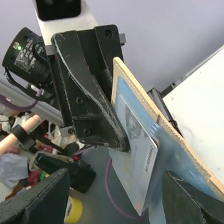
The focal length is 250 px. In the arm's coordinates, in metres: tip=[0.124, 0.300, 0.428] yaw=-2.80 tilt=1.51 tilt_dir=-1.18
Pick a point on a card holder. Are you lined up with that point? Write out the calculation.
Card holder: pixel (186, 163)
Going straight down, the gripper lands at: (147, 191)
Gap right in the picture ≈ 0.041 m
Gap up in the picture ≈ -0.003 m
Picture right, in the arm's axes = (cos(yaw), sin(yaw)) = (cos(-2.80), sin(-2.80)) = (-0.942, -0.335)
Picture up, in the arm's axes = (-sin(yaw), cos(yaw)) = (0.335, -0.942)
Move = gap right × picture right + gap up × picture up = 0.041 × (-0.942, -0.335) + (-0.003) × (0.335, -0.942) = (-0.040, -0.011) m
Target = tip + move = (0.124, 0.300) + (-0.040, -0.011) = (0.084, 0.289) m
Distance to move = √((-0.040)² + (-0.011)²) = 0.041 m
Lined up (within 0.02 m)? 0.041 ≥ 0.02, so no
